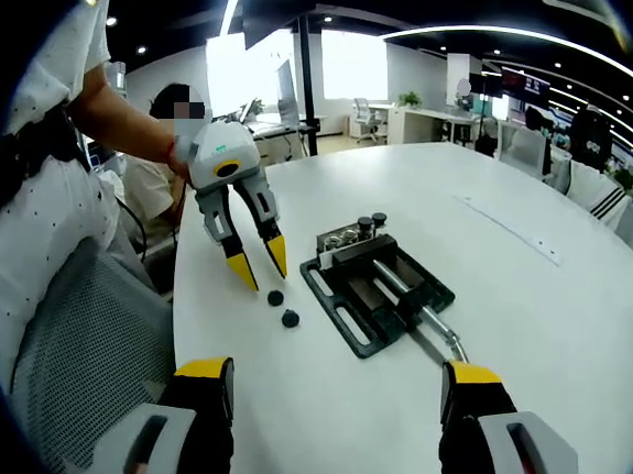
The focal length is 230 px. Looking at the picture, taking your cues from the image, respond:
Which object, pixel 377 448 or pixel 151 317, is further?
pixel 151 317

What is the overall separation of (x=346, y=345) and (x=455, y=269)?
0.187 m

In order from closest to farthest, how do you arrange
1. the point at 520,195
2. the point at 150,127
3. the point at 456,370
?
the point at 456,370, the point at 150,127, the point at 520,195

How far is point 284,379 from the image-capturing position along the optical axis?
0.185 meters

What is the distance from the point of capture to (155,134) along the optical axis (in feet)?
0.846

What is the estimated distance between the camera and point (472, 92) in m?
2.702

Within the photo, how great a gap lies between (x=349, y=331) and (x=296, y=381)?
0.073 meters

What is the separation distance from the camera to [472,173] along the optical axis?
614 mm

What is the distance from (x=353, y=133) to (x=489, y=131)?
104.91 inches

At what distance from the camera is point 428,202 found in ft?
1.462

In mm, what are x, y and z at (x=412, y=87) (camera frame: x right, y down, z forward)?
(2133, -3540, 4281)

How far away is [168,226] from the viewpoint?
80.6 cm

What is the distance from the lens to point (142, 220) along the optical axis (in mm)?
725

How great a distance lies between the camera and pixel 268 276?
11.94 inches

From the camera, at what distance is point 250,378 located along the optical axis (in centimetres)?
18.6

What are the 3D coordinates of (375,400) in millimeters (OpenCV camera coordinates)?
(49, 140, 159)

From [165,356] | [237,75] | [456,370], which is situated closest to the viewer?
[456,370]

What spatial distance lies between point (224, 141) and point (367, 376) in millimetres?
254

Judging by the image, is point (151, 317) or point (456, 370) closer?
point (456, 370)

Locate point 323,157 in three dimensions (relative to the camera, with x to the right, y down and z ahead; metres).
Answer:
(0.020, -0.270, 0.762)

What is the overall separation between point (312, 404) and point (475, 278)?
0.257 meters

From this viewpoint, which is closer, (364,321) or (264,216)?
(364,321)

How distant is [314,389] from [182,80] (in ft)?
15.585
